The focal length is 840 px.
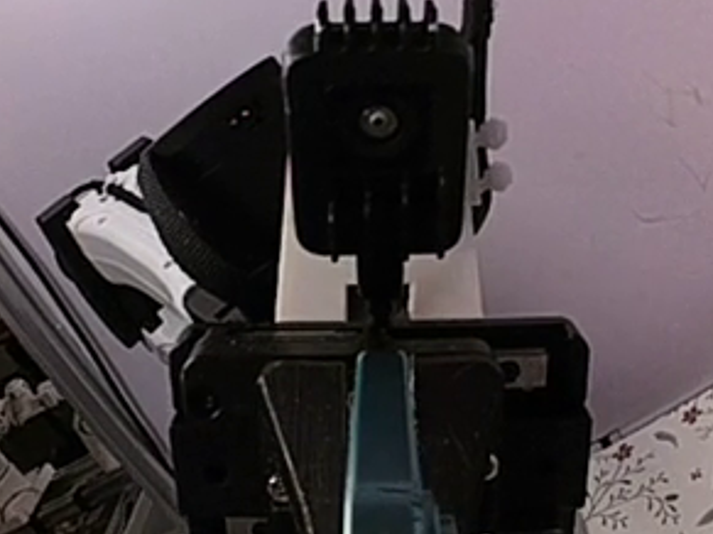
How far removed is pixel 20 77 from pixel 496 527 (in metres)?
0.596

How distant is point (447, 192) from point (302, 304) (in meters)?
0.097

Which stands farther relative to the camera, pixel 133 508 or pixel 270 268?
pixel 133 508

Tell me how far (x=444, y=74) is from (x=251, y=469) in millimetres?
106

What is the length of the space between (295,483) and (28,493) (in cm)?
127.2

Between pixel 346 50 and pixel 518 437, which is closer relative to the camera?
pixel 346 50

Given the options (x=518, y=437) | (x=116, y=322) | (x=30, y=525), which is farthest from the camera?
(x=30, y=525)

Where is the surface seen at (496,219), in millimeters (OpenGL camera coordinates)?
(115, 39, -683)

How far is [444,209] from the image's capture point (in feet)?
0.554

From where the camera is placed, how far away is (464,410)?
0.557ft

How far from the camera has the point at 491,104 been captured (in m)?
0.648

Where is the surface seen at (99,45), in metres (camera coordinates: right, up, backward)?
(-0.210, 0.177, -0.641)

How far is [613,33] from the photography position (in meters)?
0.621

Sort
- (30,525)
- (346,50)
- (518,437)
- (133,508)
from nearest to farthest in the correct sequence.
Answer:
(346,50) < (518,437) < (133,508) < (30,525)

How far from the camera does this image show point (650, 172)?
26.09 inches

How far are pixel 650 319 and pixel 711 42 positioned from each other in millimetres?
248

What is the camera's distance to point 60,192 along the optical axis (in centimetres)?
68.9

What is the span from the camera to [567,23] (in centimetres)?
62.1

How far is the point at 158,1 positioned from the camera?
2.057 feet

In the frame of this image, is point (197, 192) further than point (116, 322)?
No

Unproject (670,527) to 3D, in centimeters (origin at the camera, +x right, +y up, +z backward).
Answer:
(22.1, -18.9, -55.0)

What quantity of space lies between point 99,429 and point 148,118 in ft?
0.955

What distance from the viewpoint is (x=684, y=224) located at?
2.224 feet
